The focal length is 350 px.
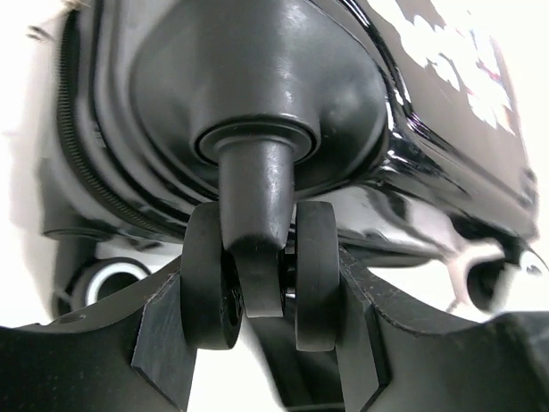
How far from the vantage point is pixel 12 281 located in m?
0.224

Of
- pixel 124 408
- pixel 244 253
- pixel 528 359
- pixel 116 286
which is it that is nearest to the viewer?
pixel 528 359

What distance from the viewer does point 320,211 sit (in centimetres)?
12.1

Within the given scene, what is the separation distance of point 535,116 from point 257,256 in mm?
664

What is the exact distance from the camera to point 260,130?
101mm

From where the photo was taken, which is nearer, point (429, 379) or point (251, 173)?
point (429, 379)

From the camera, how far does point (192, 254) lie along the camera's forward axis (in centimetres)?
11.1

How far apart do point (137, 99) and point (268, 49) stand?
53 millimetres

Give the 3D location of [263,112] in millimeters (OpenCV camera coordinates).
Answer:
(-3, -25, 95)

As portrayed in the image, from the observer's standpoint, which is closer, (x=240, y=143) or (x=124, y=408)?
(x=124, y=408)

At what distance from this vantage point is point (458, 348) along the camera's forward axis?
44 mm

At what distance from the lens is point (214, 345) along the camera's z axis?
0.363 ft

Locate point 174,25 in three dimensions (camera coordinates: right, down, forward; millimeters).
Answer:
(-29, -52, 102)

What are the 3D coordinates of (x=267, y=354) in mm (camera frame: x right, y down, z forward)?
(-4, 82, 189)

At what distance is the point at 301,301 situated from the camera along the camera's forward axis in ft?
0.346

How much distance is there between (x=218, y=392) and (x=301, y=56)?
0.989ft

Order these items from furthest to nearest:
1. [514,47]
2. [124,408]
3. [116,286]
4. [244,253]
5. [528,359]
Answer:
[514,47], [116,286], [244,253], [124,408], [528,359]

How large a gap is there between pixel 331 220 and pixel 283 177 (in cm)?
2.6

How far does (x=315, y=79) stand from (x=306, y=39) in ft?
0.038

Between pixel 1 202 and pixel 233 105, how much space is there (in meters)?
0.218

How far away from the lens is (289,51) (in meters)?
0.099

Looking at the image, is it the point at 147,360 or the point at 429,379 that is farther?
the point at 147,360

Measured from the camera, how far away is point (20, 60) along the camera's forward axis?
257 mm
